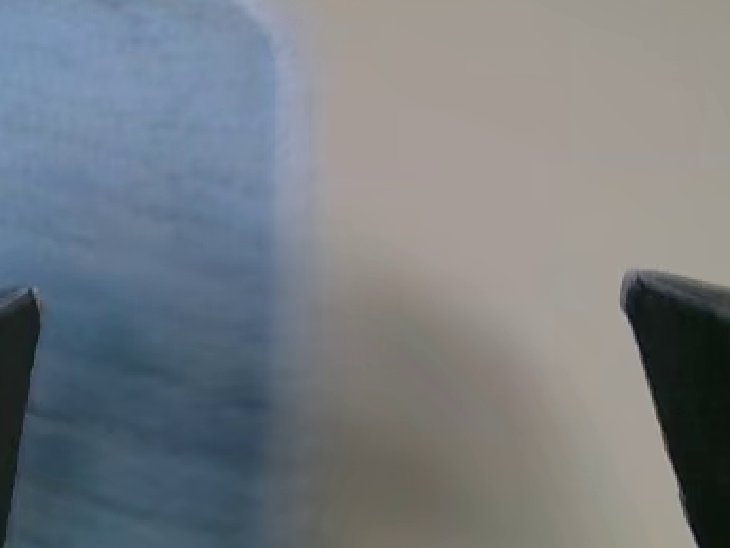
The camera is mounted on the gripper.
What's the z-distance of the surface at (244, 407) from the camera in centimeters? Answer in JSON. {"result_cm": 13.1}
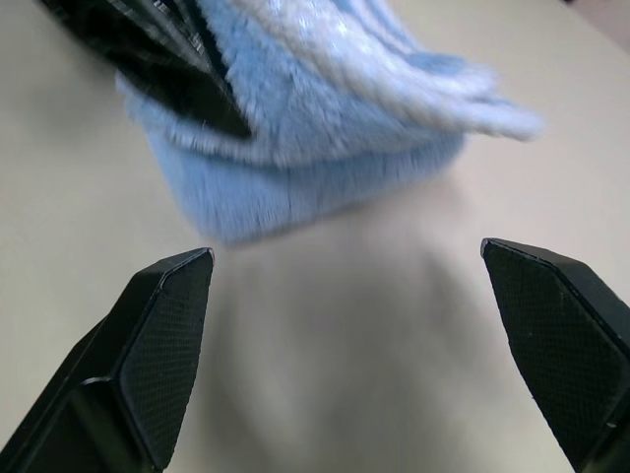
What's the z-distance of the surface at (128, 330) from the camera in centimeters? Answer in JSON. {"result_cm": 6.3}
